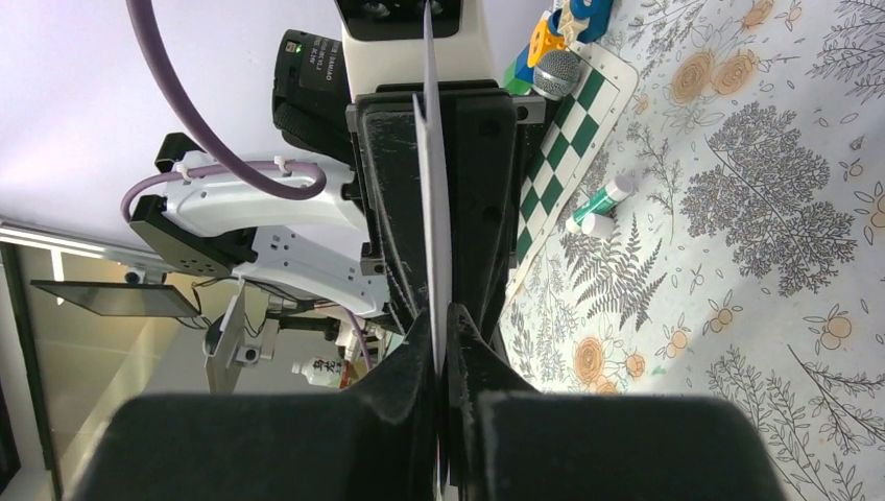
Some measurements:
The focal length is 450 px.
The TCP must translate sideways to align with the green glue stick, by 5.6 inches to the right.
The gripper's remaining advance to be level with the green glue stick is 7.8 inches.
